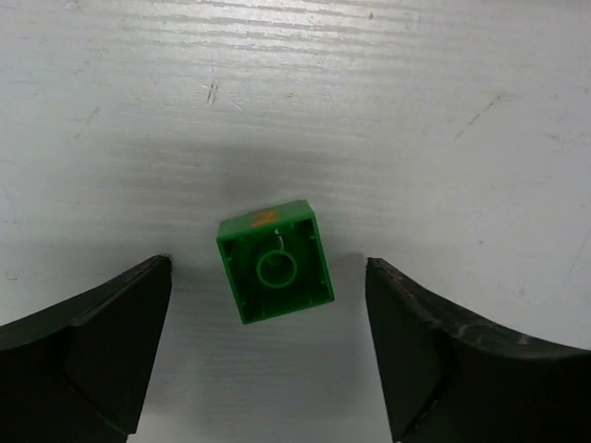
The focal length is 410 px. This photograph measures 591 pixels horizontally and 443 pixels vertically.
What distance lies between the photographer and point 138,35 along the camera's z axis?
0.128 metres

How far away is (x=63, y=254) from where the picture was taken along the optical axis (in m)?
0.144

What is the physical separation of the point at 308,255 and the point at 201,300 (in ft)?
0.151

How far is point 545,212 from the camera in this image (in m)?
0.162

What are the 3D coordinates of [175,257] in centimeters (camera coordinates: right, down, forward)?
(-4.4, 1.3, 15.0)

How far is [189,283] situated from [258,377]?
0.163 feet

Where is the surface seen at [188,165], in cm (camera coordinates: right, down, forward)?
(-3.7, -1.9, 14.1)

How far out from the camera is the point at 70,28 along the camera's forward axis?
0.125 metres

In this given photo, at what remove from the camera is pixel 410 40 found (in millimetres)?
139

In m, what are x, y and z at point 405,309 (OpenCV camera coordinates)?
(0.027, 0.021, 0.101)

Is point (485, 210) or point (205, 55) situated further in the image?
point (485, 210)

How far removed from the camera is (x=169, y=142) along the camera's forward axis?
13.8 cm

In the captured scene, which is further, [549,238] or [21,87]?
[549,238]

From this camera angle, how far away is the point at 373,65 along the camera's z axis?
140 mm

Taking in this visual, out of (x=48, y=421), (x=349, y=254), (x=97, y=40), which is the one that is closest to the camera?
(x=48, y=421)

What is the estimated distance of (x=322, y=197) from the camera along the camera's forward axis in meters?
0.150

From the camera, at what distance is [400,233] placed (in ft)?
0.516

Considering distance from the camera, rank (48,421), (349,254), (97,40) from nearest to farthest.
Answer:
(48,421)
(97,40)
(349,254)

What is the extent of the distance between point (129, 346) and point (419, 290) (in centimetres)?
7.9

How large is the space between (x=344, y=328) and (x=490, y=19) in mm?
124

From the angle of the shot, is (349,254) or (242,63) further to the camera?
(349,254)

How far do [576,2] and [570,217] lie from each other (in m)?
0.078
